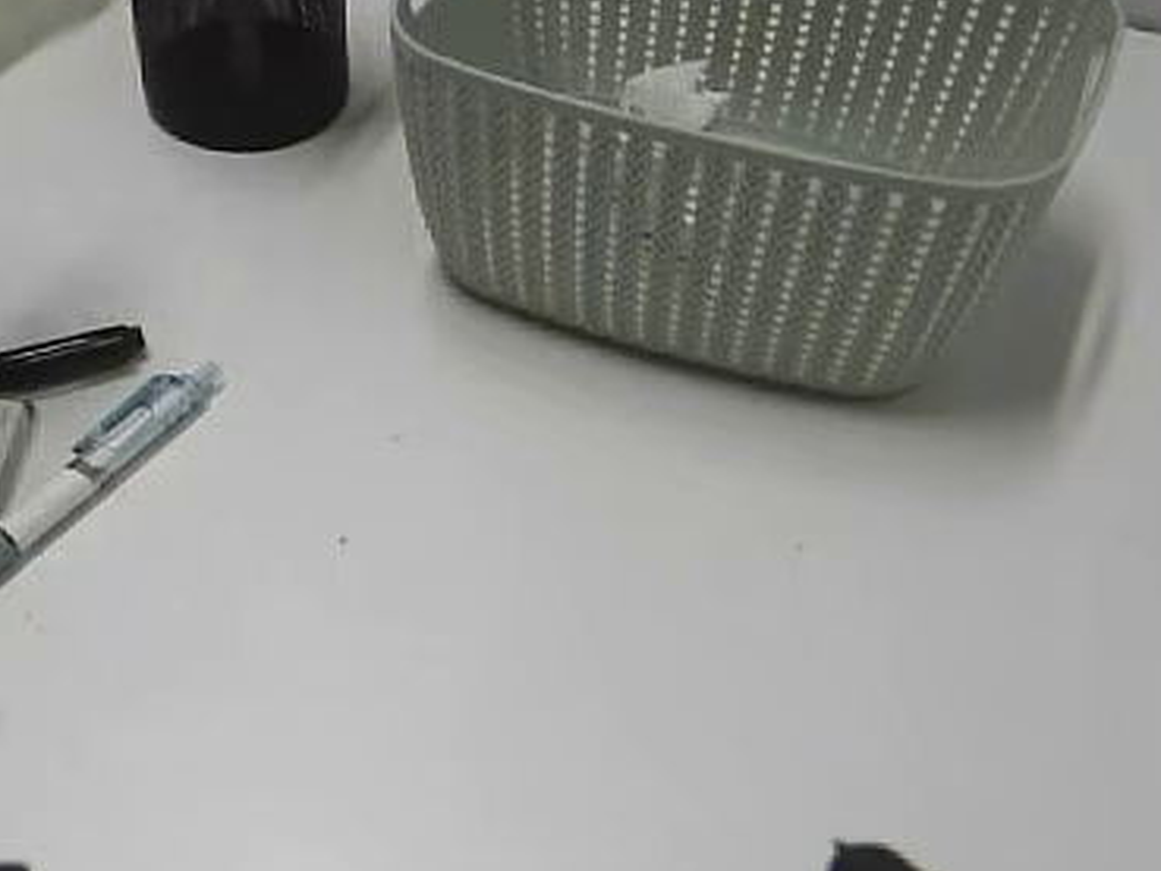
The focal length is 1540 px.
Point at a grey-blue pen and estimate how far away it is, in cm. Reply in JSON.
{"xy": [168, 404], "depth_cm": 47.2}
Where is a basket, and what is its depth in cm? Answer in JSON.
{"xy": [810, 240], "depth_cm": 43.2}
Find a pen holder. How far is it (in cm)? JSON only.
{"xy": [237, 33], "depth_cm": 53.5}
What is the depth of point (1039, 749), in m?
0.403
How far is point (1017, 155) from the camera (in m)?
0.509
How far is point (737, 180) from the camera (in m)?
0.423
